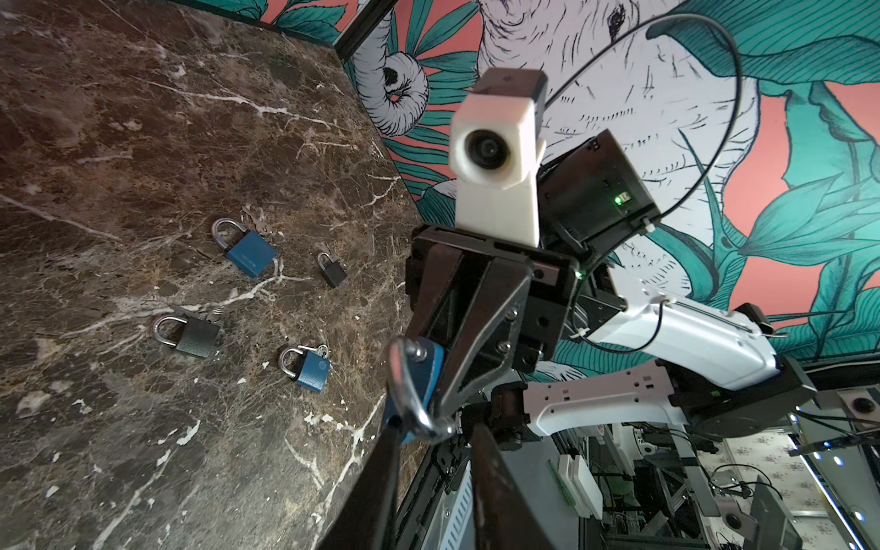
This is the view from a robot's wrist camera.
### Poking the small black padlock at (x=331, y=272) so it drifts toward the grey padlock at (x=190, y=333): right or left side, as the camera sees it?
right

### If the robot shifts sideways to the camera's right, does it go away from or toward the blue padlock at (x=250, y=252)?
away from

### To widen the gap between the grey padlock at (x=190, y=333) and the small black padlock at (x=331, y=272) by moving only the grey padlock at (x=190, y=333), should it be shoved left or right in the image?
left

